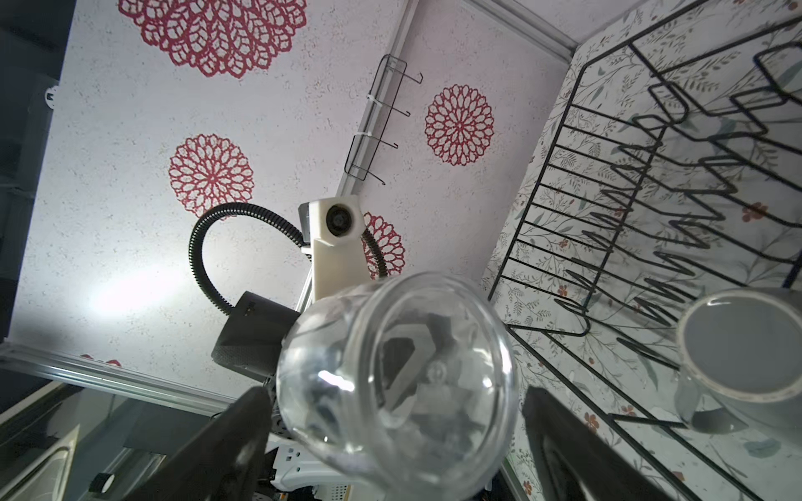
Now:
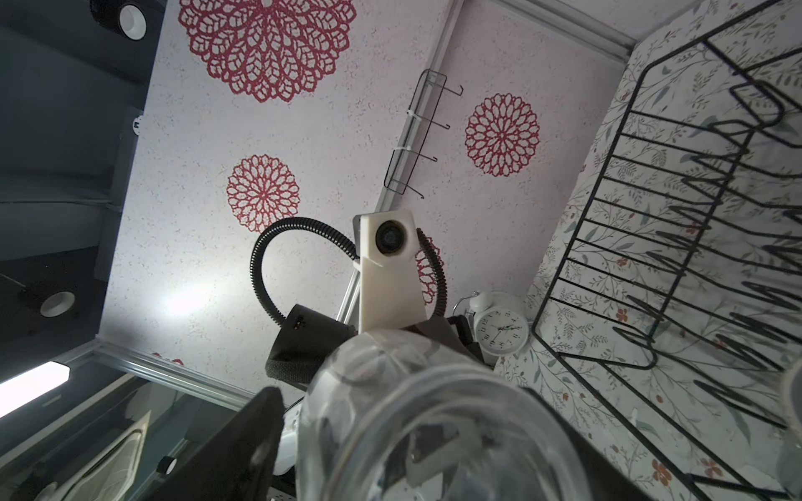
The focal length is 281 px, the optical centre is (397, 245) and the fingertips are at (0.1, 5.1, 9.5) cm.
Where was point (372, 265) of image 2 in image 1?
[323, 246]
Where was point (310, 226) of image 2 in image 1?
[251, 211]
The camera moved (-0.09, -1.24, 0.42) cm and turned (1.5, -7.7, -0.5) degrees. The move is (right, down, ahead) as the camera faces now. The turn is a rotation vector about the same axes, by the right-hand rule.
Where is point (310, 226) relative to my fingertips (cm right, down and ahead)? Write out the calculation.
In image 1: (251, 211)
Lens distortion: small, but non-square pixels can throw off triangulation
Estimated depth ≈ 21.4 cm
Right of the camera = (x - centre x) × depth / focal length = (310 - 397) × 21.4 / 281 = -6.6 cm
Down from the camera = (y - centre y) × depth / focal length = (226 - 245) × 21.4 / 281 = -1.4 cm
From the fingertips = (right, down, depth) - fingertips = (-6.6, -1.4, 21.4) - (0.1, 5.1, 9.5) = (-6.7, -6.5, 11.9) cm
Would the fingertips close on that exact spot? no
